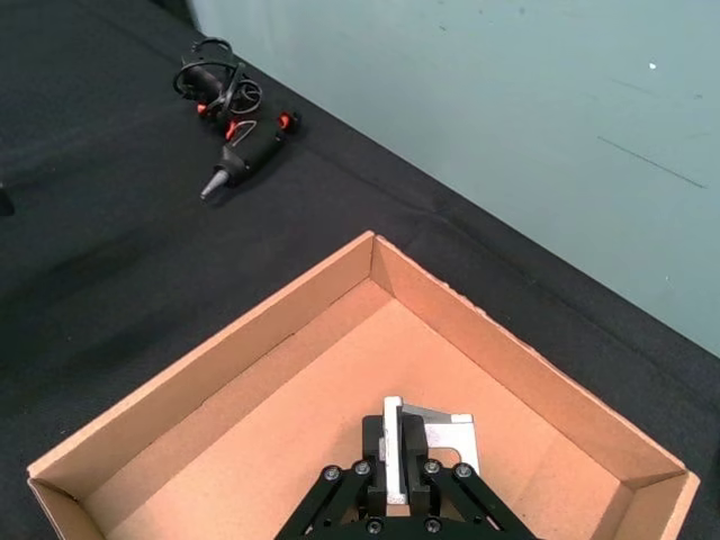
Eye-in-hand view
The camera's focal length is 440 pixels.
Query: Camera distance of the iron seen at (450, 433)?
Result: 5.9 in
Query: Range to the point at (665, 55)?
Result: 16.9 in
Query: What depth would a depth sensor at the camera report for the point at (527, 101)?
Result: 21.7 in
